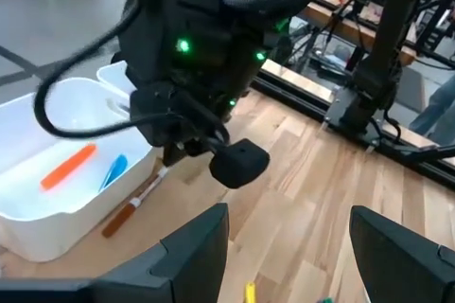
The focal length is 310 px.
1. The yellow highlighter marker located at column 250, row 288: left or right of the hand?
left
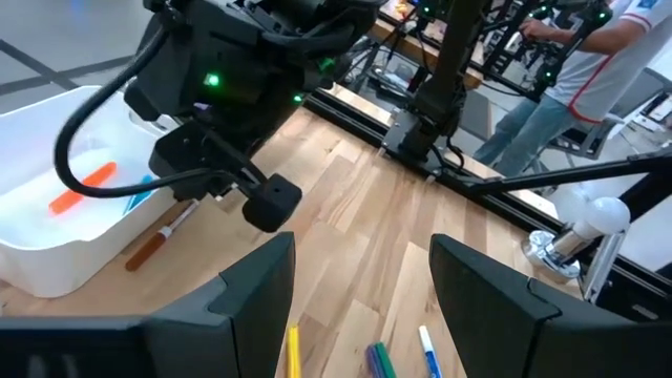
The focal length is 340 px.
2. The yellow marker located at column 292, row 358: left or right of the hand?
left
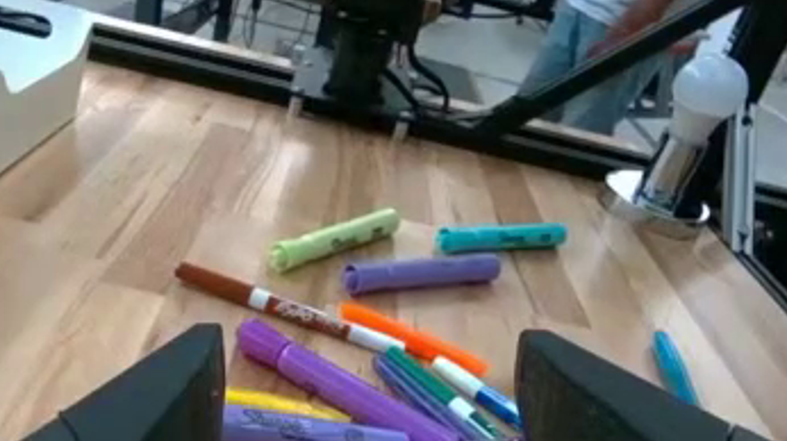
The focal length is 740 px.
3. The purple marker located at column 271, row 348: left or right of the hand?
left
